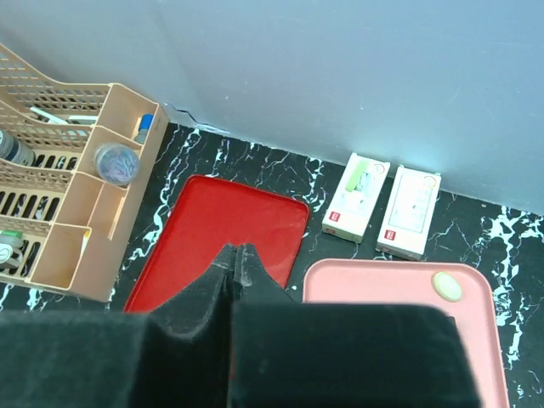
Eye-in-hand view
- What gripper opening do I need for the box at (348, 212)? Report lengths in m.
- 0.052 m
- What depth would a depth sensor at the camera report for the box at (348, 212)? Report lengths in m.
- 0.479 m
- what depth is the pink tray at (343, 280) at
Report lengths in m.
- 0.475 m
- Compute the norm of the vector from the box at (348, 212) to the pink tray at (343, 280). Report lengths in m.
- 0.088 m
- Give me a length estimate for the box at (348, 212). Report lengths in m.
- 0.115 m
